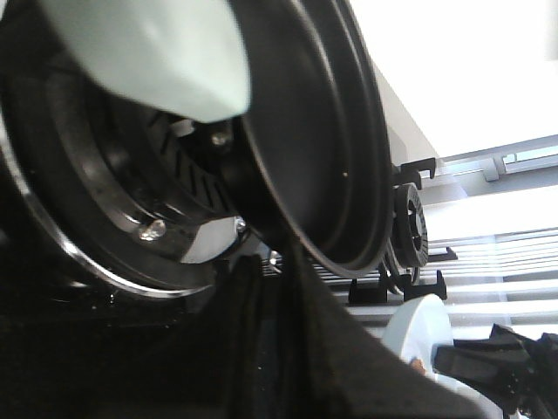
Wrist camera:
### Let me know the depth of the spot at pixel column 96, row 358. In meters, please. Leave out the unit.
0.171

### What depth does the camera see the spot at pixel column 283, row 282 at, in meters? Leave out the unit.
0.103

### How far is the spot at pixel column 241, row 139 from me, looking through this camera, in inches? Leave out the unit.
5.1

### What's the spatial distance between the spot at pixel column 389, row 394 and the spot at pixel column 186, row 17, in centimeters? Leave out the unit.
6.3

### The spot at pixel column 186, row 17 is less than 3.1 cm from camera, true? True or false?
False.

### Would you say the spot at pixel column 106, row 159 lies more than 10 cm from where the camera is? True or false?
True.

